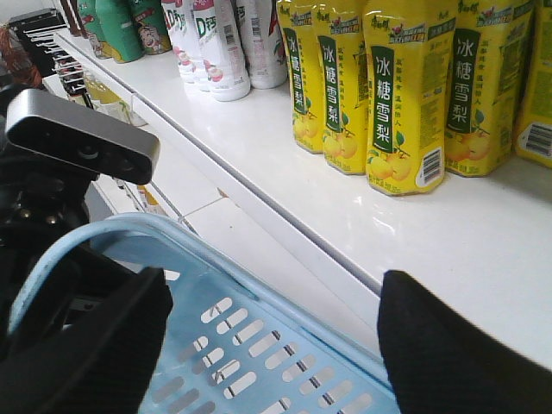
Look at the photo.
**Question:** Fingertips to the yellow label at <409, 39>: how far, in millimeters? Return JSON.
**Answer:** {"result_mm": 244}

